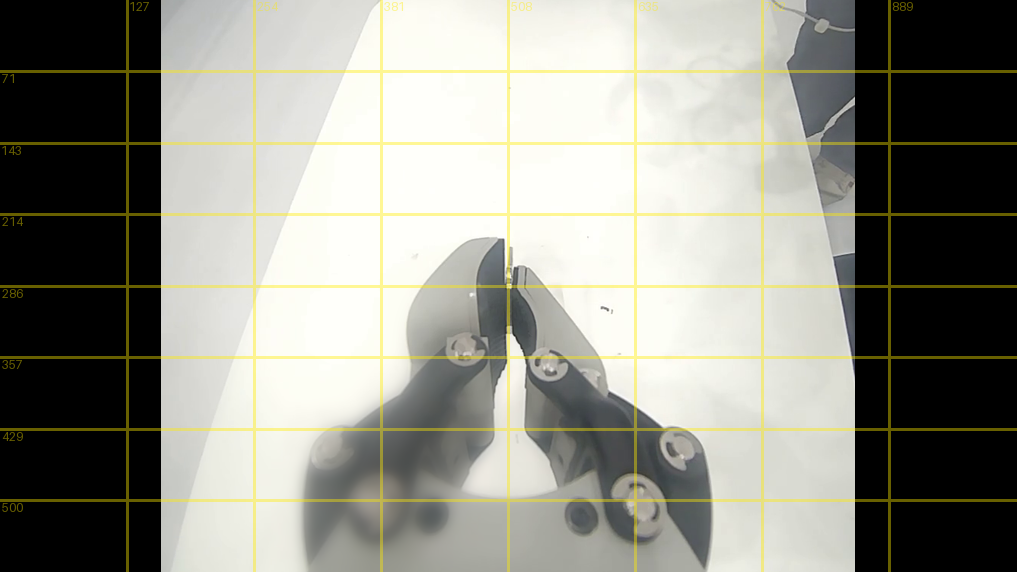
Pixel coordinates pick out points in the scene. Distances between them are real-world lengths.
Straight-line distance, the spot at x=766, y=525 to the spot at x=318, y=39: 221.4 cm.
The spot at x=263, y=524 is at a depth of 33.1 cm.
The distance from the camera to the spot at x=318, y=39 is 162.8 cm.
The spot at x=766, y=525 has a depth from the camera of 27.3 cm.
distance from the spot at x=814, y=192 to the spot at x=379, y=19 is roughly 65.3 cm
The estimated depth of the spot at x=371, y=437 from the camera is 7.6 cm.
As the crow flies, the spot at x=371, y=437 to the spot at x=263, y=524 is 37.3 cm.
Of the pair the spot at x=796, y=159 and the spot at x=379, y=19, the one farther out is the spot at x=379, y=19.
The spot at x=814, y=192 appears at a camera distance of 35.2 cm.
